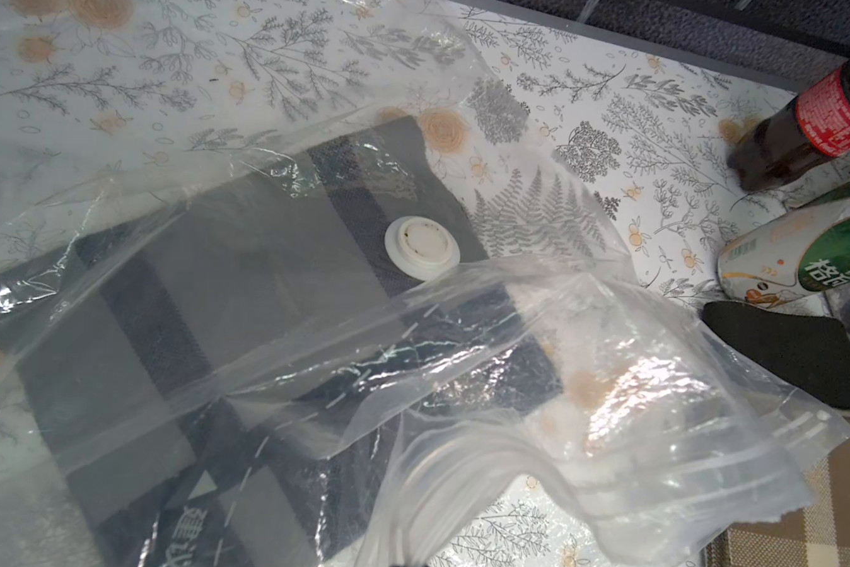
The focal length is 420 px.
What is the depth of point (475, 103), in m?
0.38
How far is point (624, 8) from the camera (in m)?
0.45
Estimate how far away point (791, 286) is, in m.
0.34
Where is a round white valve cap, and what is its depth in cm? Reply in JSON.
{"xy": [423, 248], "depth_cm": 32.0}
